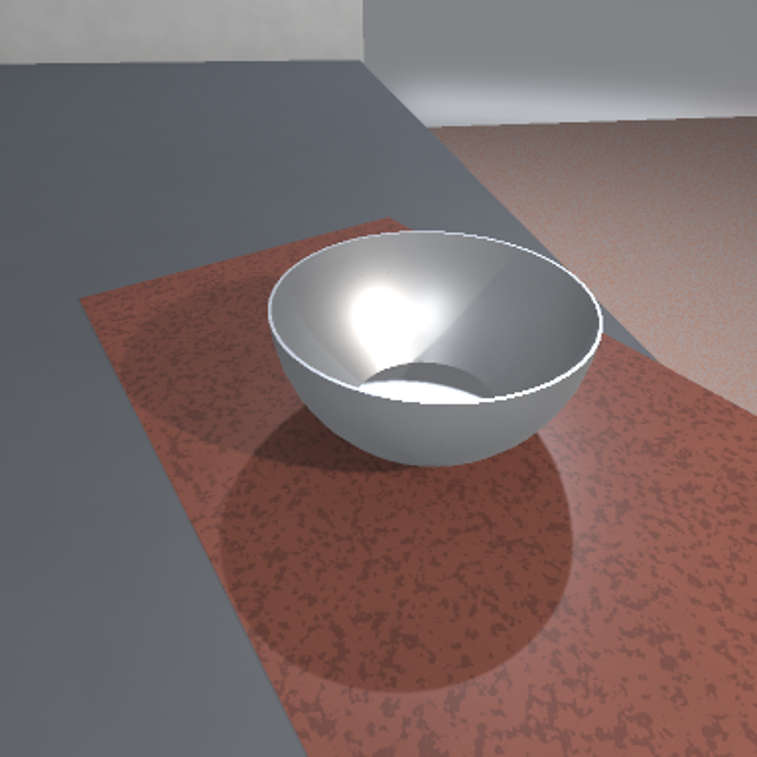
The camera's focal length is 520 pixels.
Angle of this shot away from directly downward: 51°
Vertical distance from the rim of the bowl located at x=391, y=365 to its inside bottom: 7cm
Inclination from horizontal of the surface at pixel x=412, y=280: 71°
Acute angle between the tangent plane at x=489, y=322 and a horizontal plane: 57°
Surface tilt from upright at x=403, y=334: 41°
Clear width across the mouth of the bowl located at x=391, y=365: 16cm
